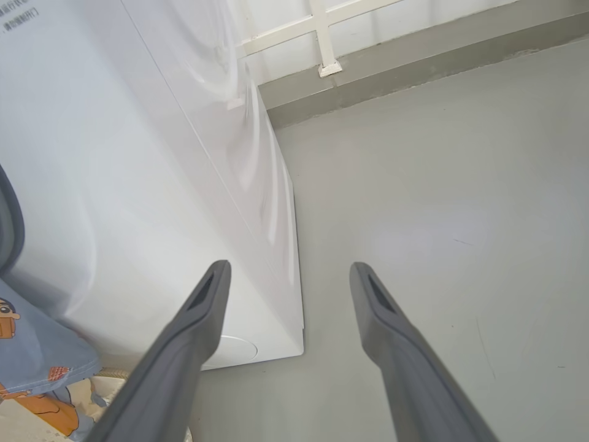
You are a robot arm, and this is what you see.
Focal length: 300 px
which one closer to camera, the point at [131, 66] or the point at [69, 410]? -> point at [131, 66]
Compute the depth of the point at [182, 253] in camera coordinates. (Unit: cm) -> 24.6
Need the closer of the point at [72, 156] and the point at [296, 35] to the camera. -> point at [72, 156]
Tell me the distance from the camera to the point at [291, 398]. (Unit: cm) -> 39.0
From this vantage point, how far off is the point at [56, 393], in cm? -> 31.7
